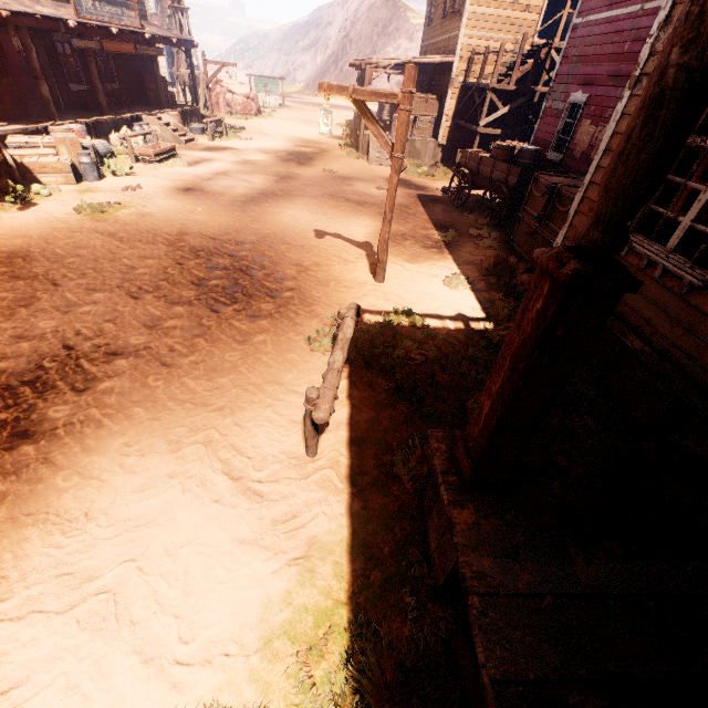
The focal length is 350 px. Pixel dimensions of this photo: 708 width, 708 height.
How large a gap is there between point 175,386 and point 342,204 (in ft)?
28.3

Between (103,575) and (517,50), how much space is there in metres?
21.5

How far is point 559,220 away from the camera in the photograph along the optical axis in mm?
7500

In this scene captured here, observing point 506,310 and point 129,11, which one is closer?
point 506,310

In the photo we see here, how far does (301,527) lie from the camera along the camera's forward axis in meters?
3.19

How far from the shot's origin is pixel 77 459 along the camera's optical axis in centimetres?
352

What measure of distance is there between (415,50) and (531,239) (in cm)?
5788

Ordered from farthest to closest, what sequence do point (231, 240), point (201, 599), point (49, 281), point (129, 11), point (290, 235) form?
1. point (129, 11)
2. point (290, 235)
3. point (231, 240)
4. point (49, 281)
5. point (201, 599)

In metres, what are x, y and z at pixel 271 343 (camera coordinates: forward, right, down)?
(5.26, -1.22, -0.16)

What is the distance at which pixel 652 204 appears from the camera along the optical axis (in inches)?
173

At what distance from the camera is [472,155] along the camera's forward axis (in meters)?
11.0

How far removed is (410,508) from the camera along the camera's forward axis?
11.2ft

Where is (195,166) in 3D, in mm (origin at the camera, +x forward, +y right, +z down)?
(13125, -5886, -6952)

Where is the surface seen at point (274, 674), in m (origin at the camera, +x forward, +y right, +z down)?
(2.40, -0.54, 2.17)

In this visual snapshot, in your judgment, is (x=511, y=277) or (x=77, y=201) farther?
(x=77, y=201)

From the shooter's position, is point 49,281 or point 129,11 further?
point 129,11

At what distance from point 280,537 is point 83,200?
9445 mm

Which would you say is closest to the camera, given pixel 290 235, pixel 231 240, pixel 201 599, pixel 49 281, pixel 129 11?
pixel 201 599

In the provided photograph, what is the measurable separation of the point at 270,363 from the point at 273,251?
3850 mm

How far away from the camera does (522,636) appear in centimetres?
187

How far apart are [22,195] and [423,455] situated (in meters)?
11.4

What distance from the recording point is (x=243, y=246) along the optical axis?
7926mm

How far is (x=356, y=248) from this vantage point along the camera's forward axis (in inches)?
330
